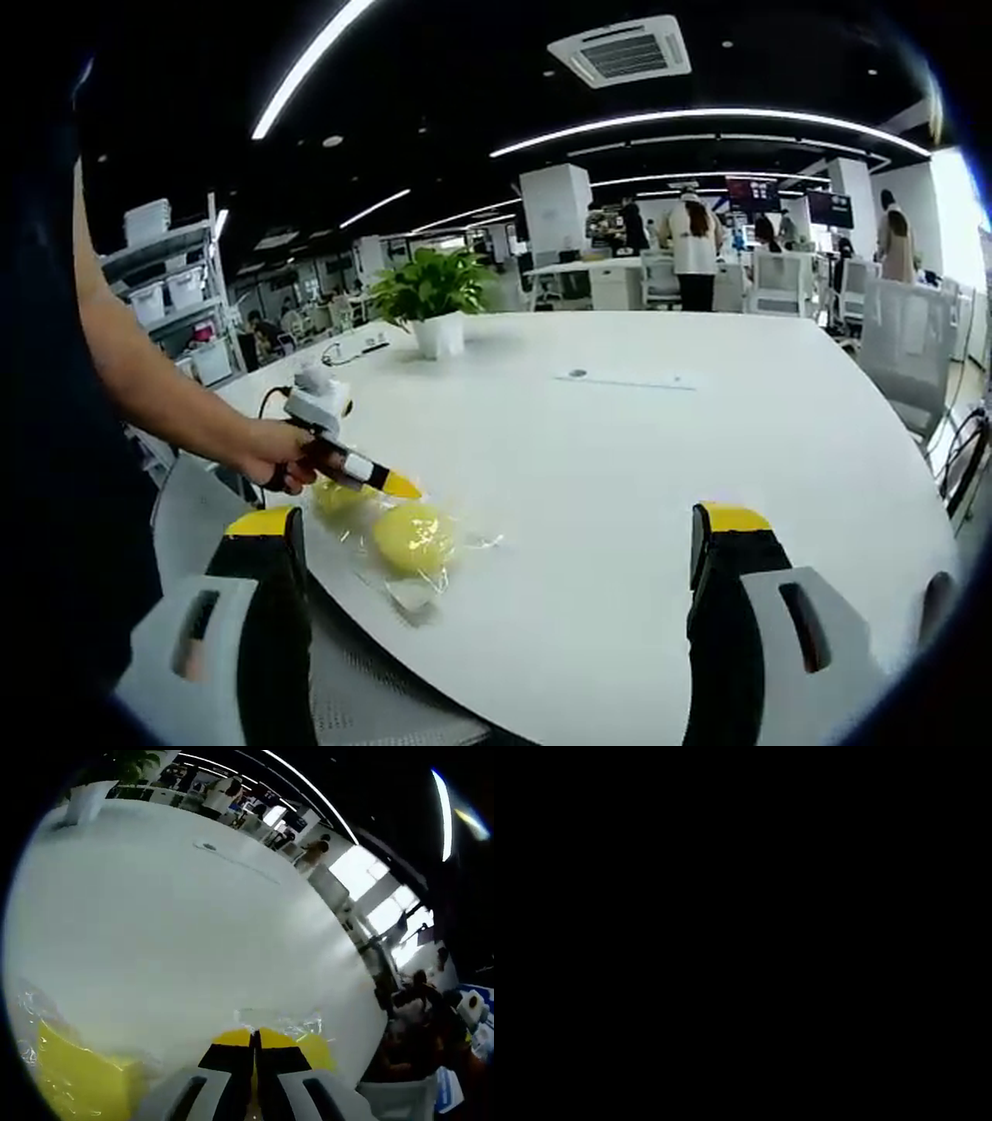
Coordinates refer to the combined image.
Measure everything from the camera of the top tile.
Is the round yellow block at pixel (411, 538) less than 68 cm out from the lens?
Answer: yes
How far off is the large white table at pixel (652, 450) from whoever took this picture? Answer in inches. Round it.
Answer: 15
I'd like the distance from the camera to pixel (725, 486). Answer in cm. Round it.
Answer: 29
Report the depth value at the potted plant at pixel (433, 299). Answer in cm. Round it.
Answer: 88
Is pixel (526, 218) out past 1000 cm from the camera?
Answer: no
